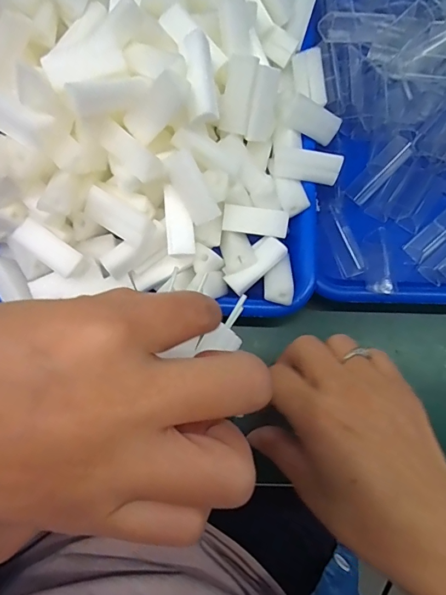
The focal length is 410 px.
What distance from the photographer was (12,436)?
0.344ft

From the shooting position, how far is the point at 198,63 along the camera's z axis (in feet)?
0.765

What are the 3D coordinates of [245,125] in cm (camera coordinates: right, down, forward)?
(1.5, -11.4, 27.3)

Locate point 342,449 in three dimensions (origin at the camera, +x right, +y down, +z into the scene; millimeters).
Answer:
(56, 71, 192)

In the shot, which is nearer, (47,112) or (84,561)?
(47,112)

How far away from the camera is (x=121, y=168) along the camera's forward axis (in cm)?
24.9

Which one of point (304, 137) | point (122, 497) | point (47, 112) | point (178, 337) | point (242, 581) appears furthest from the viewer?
point (242, 581)

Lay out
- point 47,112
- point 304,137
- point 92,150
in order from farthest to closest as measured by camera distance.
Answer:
point 304,137
point 92,150
point 47,112

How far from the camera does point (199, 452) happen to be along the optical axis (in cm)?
11.2

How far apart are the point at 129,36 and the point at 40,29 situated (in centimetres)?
5.4

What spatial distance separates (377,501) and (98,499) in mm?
128

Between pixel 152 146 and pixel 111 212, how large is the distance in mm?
49

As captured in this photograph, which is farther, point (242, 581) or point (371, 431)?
point (242, 581)

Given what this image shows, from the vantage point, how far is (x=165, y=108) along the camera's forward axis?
9.14 inches

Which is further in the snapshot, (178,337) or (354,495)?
(354,495)

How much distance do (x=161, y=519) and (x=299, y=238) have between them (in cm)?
22.0

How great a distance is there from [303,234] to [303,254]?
14 mm

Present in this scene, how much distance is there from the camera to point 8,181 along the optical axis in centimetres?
24.2

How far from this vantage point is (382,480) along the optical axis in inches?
7.24

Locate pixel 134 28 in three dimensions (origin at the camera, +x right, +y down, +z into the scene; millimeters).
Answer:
(-53, -160, 245)

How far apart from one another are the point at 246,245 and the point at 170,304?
0.554 feet

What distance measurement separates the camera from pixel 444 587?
0.551ft

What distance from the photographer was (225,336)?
0.199 meters
